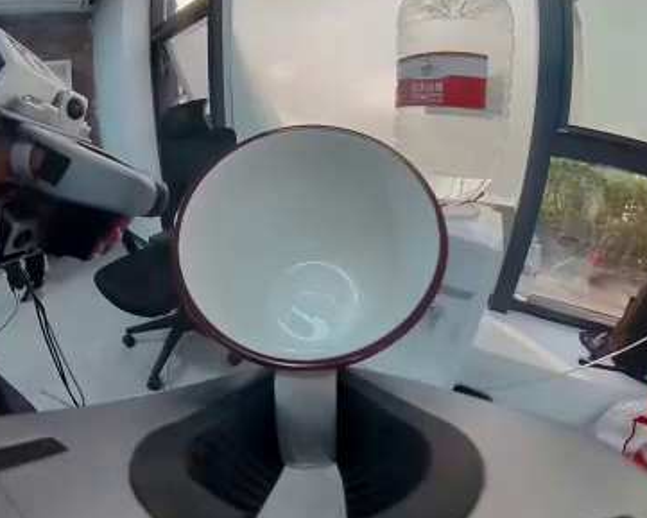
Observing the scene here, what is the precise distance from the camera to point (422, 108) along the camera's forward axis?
45.3 centimetres

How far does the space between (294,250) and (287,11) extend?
165.8cm

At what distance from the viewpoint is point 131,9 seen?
1.462 meters

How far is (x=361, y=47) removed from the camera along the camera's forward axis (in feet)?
3.271

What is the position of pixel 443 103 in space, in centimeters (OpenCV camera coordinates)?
(22.1, -27.9, 42.1)

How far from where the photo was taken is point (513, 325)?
2.972 ft

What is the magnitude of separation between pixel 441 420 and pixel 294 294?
0.065 metres

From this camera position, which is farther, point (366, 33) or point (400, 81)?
point (366, 33)

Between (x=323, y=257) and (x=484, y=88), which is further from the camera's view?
(x=484, y=88)

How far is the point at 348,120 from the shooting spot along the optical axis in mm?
1174

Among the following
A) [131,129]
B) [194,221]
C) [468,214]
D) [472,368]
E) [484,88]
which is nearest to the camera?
[194,221]

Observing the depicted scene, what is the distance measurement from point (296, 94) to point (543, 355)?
1.592 m

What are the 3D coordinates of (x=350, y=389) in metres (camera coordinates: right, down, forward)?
(0.009, 0.045, 0.090)

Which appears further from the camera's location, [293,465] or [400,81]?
[400,81]

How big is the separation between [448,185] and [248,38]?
1.605 meters

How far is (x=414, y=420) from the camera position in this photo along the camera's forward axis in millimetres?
68

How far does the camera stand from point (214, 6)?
4.031 feet

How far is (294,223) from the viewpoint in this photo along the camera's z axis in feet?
0.343

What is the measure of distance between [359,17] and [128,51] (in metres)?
2.100

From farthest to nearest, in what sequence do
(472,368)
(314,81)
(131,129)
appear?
(131,129) → (314,81) → (472,368)

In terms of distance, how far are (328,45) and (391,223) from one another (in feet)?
4.584

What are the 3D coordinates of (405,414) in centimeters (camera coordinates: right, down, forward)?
(2.4, 4.5, 7.2)

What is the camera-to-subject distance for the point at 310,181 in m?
0.103
